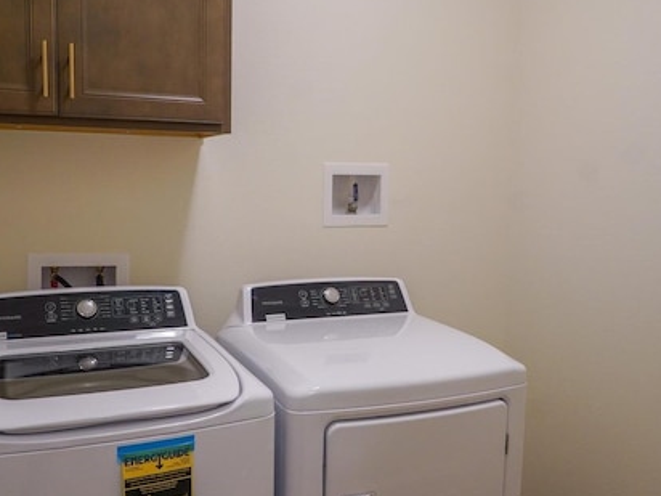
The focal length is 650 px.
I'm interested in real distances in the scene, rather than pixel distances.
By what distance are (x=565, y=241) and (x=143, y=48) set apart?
4.89 ft

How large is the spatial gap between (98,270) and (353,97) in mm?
964

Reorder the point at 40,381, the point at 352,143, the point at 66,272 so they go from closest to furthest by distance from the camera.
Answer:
the point at 40,381
the point at 66,272
the point at 352,143

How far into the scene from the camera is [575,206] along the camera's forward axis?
216cm

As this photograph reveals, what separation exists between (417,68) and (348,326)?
3.11ft

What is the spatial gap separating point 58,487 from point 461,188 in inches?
65.4

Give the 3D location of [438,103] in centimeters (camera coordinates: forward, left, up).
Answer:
(225, -38, 51)

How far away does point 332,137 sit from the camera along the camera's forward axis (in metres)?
2.09

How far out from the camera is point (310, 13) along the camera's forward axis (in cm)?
202

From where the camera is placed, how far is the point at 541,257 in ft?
7.58

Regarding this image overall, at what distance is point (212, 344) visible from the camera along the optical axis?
1597 millimetres

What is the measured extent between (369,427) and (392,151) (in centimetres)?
110

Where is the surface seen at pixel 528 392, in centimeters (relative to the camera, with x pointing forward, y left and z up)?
(239, -73, -53)

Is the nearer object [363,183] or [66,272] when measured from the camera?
[66,272]

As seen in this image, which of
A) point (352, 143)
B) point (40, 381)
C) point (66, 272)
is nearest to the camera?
point (40, 381)

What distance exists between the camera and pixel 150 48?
1508mm

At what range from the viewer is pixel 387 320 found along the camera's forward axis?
6.39 ft

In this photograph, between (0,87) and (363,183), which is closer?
(0,87)

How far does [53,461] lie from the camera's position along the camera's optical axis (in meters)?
1.11

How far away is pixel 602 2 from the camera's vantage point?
202 cm

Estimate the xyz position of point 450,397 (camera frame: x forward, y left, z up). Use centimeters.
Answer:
(145, -27, -33)

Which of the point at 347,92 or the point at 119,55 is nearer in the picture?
the point at 119,55

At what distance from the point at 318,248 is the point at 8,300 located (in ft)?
3.04
